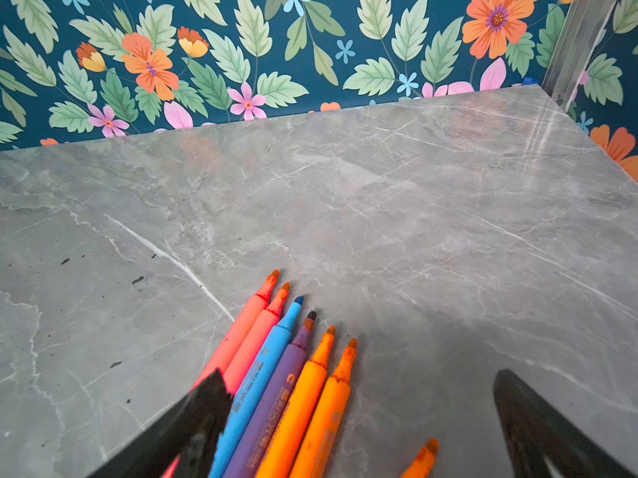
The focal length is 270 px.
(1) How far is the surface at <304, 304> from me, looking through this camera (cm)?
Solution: 21.0 cm
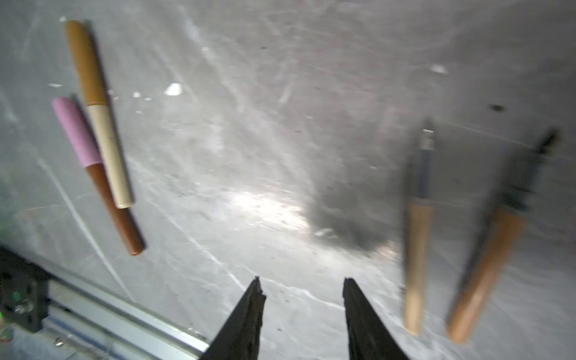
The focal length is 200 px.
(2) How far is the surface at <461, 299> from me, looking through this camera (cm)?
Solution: 12.1 cm
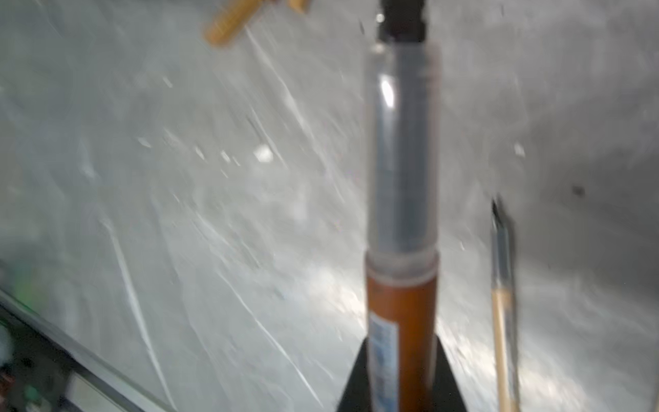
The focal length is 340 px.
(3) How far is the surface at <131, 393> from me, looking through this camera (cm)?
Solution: 32.8 cm
